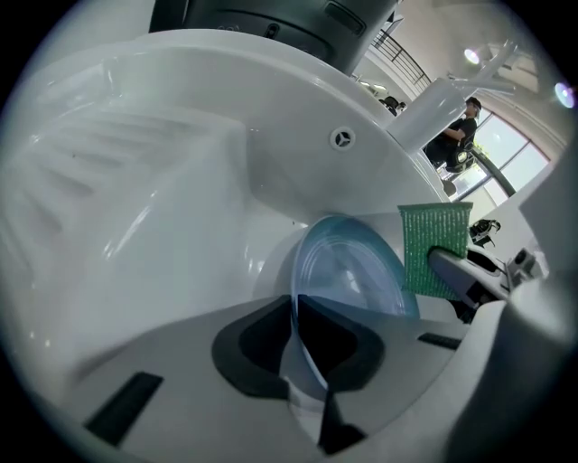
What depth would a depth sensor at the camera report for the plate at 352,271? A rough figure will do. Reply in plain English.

The distance between the camera and the plate at 352,271 comes out to 0.20 metres.

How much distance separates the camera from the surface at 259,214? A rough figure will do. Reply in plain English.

The surface at 259,214 appears at a camera distance of 0.17 metres.

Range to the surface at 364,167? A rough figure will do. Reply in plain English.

Measured from the camera, the surface at 364,167 is 0.15 metres away.

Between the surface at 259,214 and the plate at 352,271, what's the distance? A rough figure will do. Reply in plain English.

The direct distance between the surface at 259,214 and the plate at 352,271 works out to 0.16 metres.

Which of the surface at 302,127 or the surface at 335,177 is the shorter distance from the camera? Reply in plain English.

In the depth comparison of the surface at 302,127 and the surface at 335,177, the closer one is the surface at 302,127.

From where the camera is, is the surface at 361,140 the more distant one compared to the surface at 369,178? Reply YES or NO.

NO

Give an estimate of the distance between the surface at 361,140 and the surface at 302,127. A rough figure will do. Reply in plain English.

Between the surface at 361,140 and the surface at 302,127, the distance is 0.07 metres.

